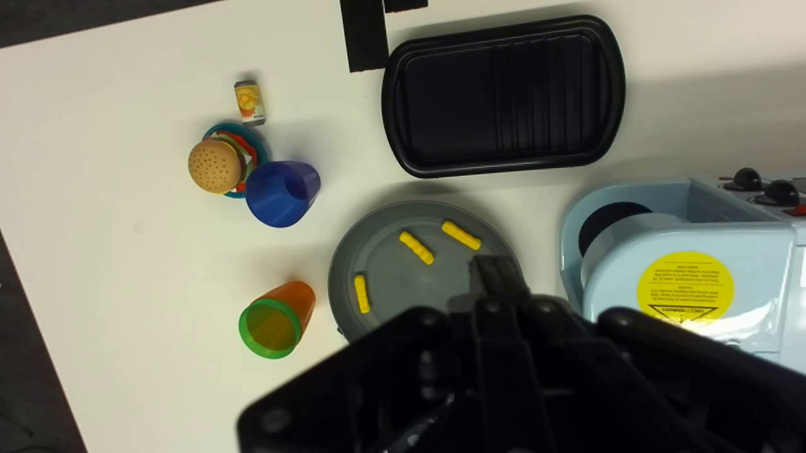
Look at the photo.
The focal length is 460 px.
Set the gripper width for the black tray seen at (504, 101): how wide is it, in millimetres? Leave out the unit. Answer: 155
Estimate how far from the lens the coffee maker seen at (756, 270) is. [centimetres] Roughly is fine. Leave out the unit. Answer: 33
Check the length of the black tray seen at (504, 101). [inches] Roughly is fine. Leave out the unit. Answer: 10
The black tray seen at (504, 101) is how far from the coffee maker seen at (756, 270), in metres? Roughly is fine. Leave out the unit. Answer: 0.29
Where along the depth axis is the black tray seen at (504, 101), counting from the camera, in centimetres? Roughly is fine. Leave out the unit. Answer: 52
